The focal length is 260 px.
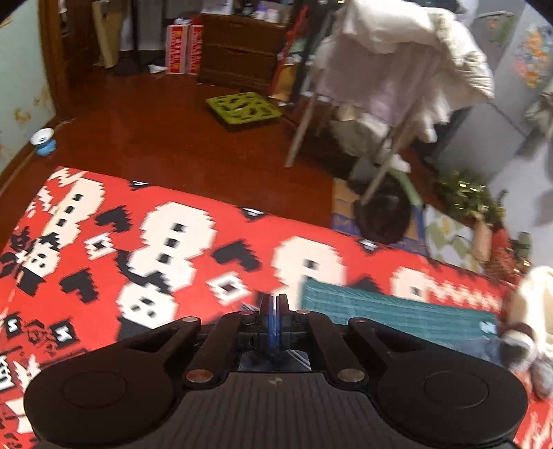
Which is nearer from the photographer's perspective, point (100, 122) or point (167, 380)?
point (167, 380)

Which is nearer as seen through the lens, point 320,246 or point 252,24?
point 320,246

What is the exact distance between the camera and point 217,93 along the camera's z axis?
132.2 centimetres

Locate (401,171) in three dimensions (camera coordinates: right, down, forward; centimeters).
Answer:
(64.4, -35.6, 117.8)

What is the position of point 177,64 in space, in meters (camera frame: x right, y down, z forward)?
(-0.672, -1.208, 1.365)

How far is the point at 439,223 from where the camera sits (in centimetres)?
108.9

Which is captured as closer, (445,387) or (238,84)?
(445,387)

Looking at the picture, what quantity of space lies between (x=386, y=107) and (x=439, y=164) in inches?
37.26

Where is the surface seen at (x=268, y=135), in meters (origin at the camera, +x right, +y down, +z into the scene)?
(-0.038, -0.507, 1.161)

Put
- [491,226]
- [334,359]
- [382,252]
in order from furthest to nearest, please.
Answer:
[491,226]
[382,252]
[334,359]

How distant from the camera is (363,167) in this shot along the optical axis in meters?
1.008

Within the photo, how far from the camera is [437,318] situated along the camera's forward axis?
236mm

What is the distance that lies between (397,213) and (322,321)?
91.8 centimetres

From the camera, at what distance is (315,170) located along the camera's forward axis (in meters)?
1.086

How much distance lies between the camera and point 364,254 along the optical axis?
0.863 ft

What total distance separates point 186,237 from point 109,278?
8.1 centimetres

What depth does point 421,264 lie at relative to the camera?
0.900 feet

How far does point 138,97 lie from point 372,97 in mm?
1301

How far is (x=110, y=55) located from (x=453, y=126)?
2509mm

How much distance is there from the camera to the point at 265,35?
3.586 ft

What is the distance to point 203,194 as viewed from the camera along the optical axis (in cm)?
88.6

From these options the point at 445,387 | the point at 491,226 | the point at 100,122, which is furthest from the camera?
the point at 491,226

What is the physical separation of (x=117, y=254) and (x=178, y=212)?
7.3 centimetres
